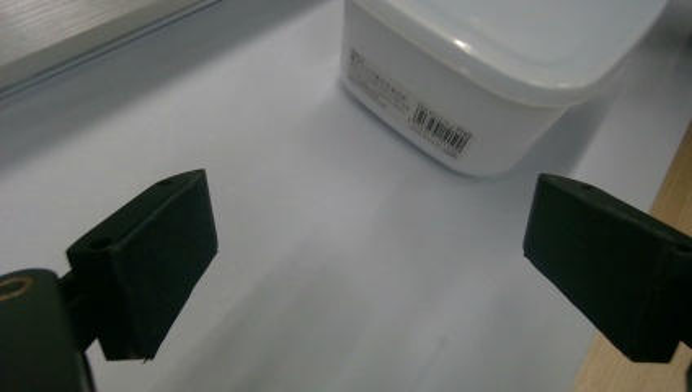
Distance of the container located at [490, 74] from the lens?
11.8 cm

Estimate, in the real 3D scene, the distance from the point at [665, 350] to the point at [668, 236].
2.2 cm

